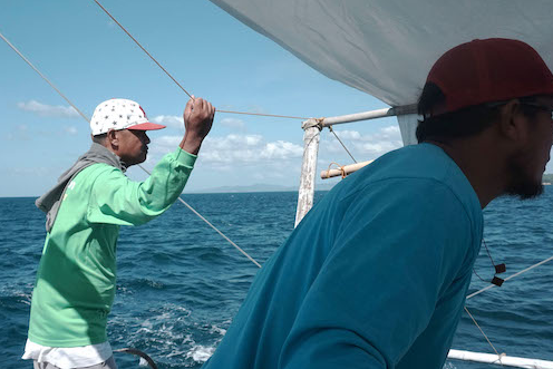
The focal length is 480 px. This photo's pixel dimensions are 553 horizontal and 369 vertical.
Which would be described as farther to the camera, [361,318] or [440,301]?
[440,301]

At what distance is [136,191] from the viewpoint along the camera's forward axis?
1794 millimetres

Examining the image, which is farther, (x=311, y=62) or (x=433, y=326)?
(x=311, y=62)

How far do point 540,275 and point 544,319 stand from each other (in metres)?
4.62

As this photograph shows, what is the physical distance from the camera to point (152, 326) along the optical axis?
30.9 ft

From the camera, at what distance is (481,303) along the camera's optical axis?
1075 centimetres

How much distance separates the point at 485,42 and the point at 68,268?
6.02ft

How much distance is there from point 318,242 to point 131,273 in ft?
49.4

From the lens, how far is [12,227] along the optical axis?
33518 millimetres

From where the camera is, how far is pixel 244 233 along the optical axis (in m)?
28.0

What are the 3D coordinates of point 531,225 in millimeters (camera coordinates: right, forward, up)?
(14186, 29262, -2247)

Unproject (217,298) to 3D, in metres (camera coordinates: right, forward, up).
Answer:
(-1.44, 11.72, -2.73)

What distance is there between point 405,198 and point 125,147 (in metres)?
1.88

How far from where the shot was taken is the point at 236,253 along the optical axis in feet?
65.0

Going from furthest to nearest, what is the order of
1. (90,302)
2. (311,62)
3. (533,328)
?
1. (533,328)
2. (311,62)
3. (90,302)

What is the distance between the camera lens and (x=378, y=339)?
0.61 metres

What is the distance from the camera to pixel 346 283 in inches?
25.0

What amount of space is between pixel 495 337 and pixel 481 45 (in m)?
8.66

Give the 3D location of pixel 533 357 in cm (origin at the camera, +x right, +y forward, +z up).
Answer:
(363, 754, -245)

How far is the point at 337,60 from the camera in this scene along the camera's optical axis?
116 inches

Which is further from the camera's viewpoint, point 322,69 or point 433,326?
point 322,69

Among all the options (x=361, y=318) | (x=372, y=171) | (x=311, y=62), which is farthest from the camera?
(x=311, y=62)

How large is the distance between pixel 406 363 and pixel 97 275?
160 cm
